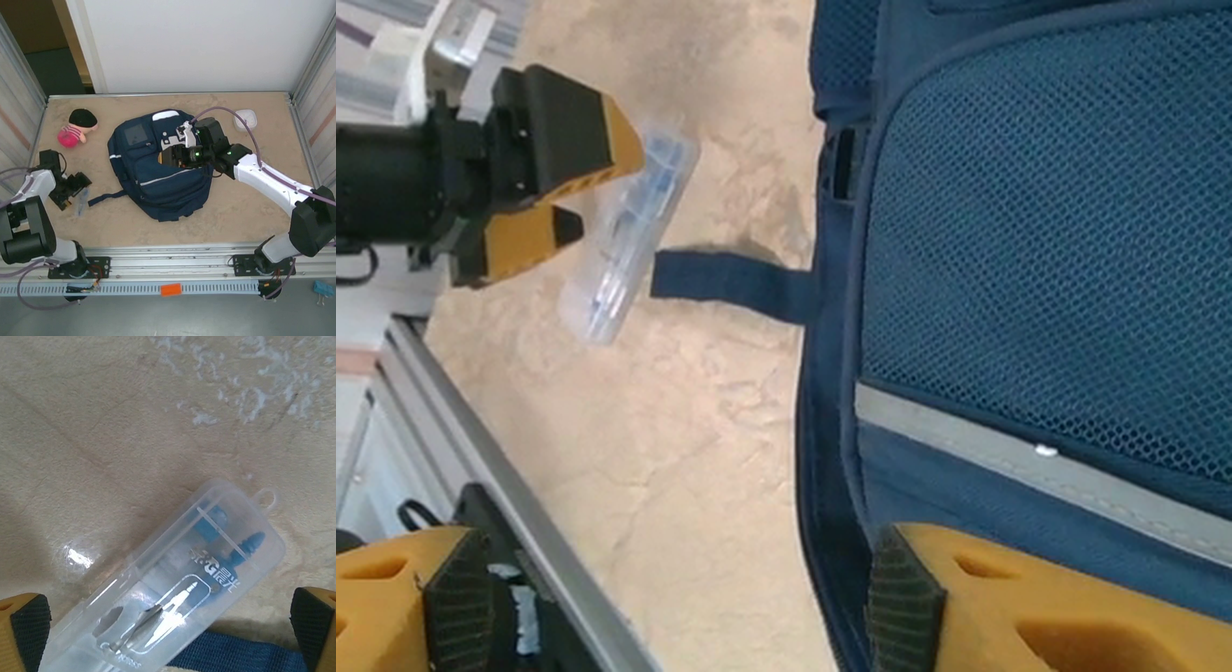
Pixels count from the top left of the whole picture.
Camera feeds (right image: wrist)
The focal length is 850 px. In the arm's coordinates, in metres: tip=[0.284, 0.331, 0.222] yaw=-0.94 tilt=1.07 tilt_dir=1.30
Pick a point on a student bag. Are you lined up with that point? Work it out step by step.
Student bag: at (1112, 221)
Where the gripper would land if it went straight down: (1141, 539)
Offset right in the image ≈ 0.005 m, ignoring height (the point only appears left of the landing spot because of the viewpoint)
Offset up in the image ≈ 0.066 m
Image right, in the arm's axes = (cos(yaw), sin(yaw)) = (cos(-0.94), sin(-0.94)) = (0.590, -0.808)
Image up, in the arm's axes = (-sin(yaw), cos(yaw)) = (0.808, 0.590)
Move = offset right × image right + offset up × image up = 0.005 × (0.590, -0.808) + 0.066 × (0.808, 0.590) = (0.056, 0.035) m
Goal = tip + move = (0.284, 0.331) + (0.056, 0.035) = (0.340, 0.366) m
Length of the move = √(0.056² + 0.035²) = 0.066 m
Lined up (within 0.02 m)? 0.066 ≥ 0.02, so no
